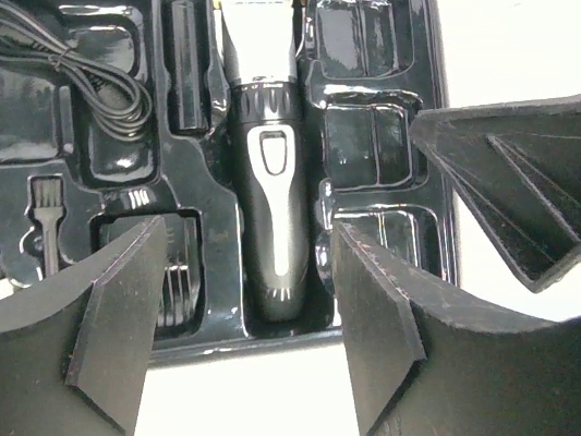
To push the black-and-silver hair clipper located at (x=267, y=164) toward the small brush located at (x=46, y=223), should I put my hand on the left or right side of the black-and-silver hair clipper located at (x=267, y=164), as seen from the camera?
right
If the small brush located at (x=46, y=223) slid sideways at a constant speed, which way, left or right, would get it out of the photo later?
right
